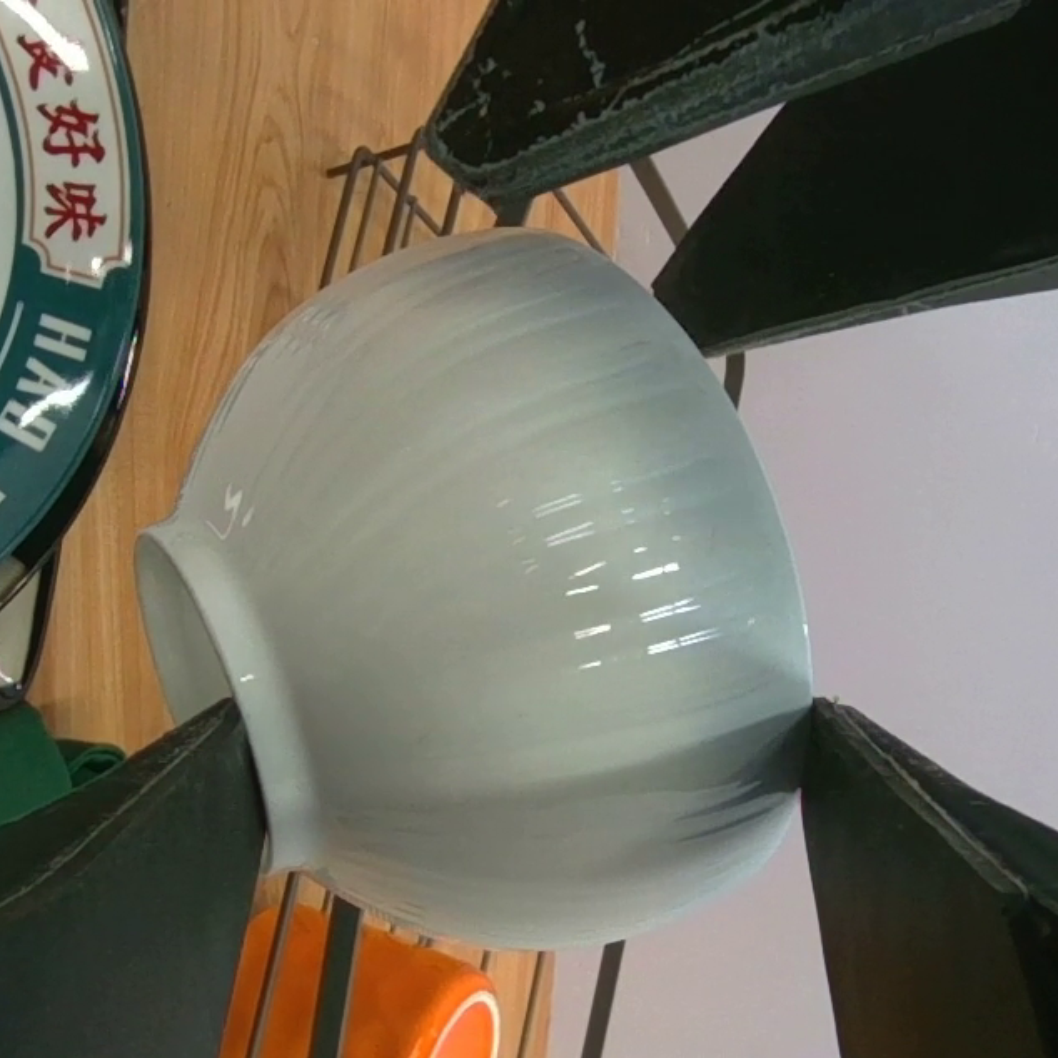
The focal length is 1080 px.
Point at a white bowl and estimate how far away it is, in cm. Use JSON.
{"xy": [469, 561], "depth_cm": 12.7}
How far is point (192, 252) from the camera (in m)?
0.35
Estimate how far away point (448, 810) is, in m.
0.13
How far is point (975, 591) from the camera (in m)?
0.61
